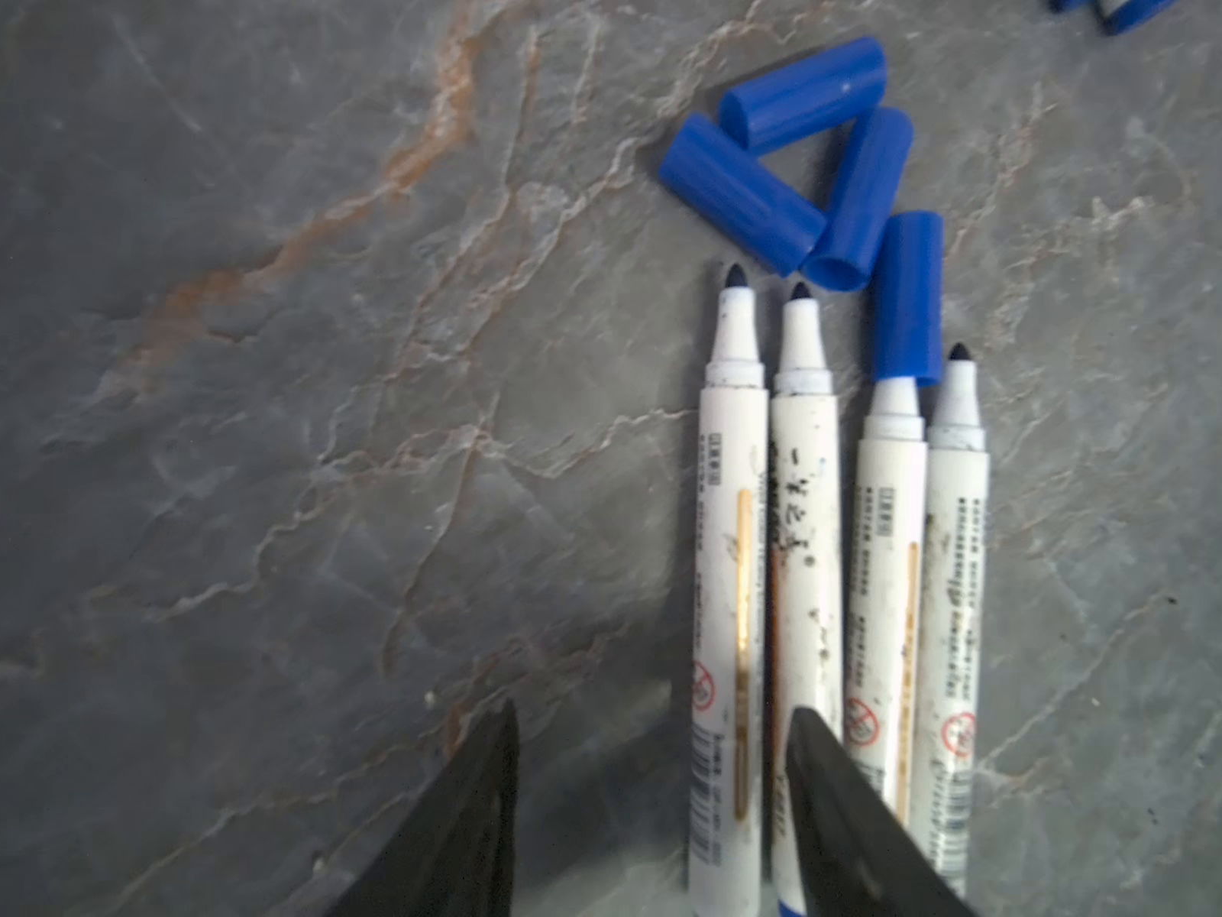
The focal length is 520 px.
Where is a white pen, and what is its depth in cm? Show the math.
Pixel: (724, 867)
Edge pixels: (695, 590), (763, 592)
Span in the image = √((763 − 695)² + (592 − 590)²) = 68 px
Actual span ≈ 1.3 cm
Depth = focal length × actual span ÷ span in the image = 520 × 1.3 ÷ 68 = 9.9 cm
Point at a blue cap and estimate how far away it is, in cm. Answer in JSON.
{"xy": [825, 87], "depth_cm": 10.6}
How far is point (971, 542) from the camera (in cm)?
11.0
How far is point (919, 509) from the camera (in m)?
0.110
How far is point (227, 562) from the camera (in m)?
0.093
